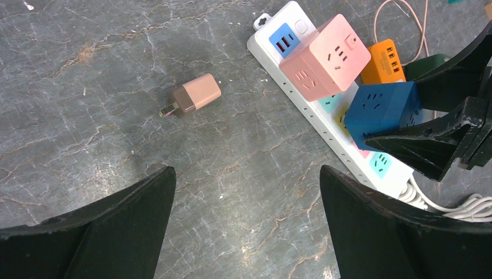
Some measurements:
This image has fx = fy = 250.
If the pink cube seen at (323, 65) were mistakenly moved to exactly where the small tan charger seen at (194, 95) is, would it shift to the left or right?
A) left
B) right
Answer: A
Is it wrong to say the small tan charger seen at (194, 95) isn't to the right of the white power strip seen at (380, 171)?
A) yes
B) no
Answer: B
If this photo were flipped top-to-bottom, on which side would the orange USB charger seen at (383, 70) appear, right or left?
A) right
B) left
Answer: A
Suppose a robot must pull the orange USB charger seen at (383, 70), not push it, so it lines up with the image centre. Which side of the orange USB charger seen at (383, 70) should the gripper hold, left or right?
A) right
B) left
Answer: B
